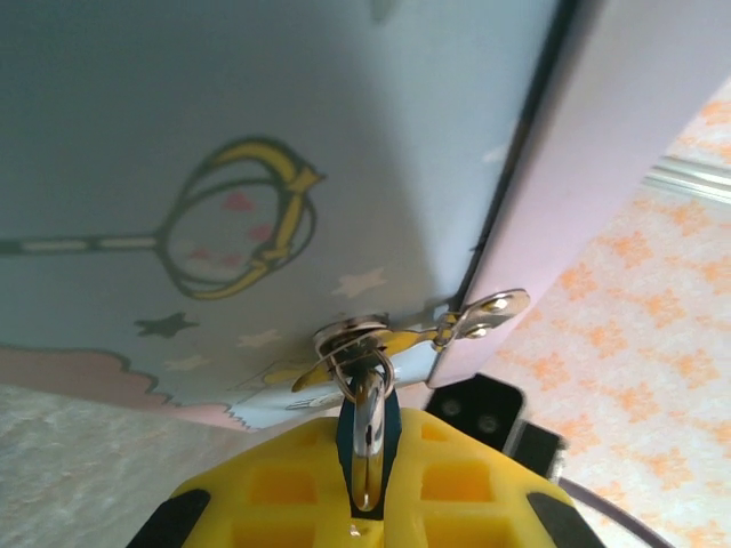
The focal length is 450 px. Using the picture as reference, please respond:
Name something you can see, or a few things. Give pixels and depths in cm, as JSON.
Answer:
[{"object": "teal padlock", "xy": [392, 414], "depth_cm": 8.0}, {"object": "pale blue-and-pink tin", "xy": [229, 148], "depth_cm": 3.8}]

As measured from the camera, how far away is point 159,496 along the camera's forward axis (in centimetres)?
25.7

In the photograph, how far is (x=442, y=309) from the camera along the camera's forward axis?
0.081 meters

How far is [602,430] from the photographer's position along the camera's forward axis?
633 millimetres

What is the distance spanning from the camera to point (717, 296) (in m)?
0.640

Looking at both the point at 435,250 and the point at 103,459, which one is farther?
the point at 103,459

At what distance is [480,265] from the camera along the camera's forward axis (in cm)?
6.9

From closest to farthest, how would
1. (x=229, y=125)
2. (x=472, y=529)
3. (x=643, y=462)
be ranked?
(x=229, y=125), (x=472, y=529), (x=643, y=462)

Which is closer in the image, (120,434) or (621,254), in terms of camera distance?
(120,434)

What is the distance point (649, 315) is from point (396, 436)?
0.706m

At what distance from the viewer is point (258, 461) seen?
7.2cm

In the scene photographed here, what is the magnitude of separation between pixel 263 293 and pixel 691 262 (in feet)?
2.551

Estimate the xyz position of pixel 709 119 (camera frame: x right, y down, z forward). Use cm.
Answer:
(44.1, -19.6, 56.0)

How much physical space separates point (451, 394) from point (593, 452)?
0.542 m

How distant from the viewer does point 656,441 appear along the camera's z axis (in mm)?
619

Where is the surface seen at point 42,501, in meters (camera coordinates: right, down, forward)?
(-0.123, 0.088, 0.173)

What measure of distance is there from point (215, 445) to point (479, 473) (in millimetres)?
283

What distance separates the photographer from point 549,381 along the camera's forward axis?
25.84 inches
